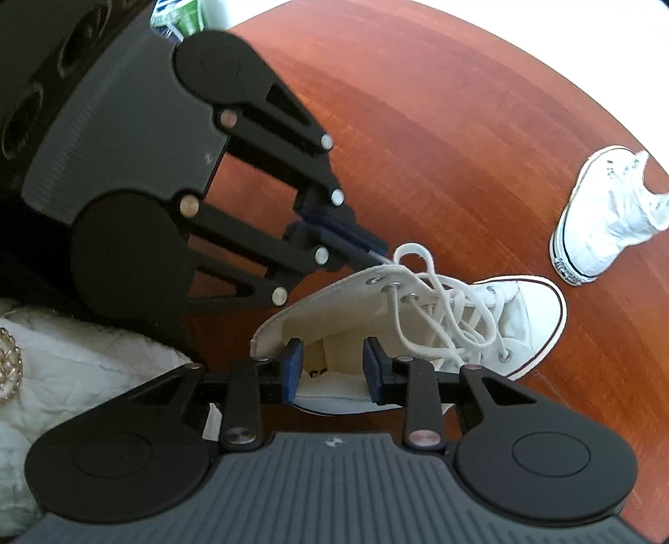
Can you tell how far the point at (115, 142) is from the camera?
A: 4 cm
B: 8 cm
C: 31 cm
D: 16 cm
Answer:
B: 8 cm
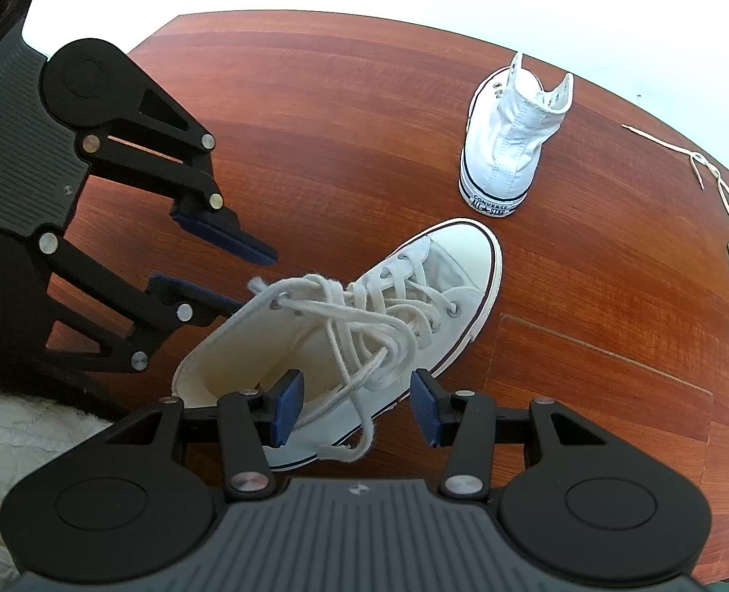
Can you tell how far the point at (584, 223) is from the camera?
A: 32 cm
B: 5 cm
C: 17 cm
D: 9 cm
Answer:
A: 32 cm
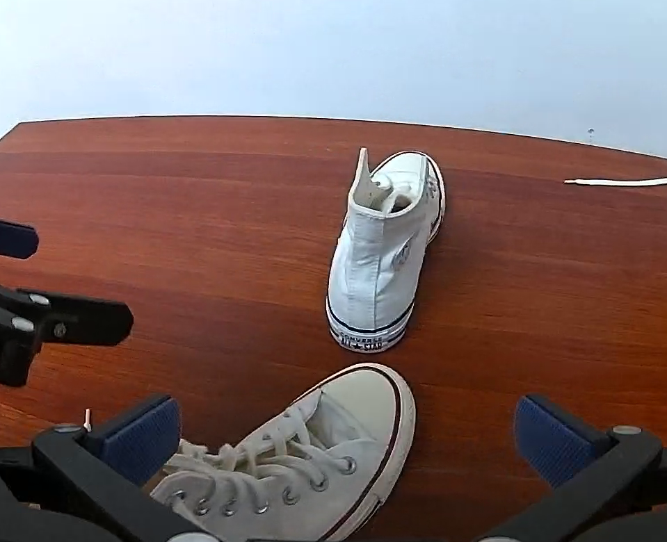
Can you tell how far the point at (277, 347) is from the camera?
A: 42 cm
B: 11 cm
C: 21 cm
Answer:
A: 42 cm
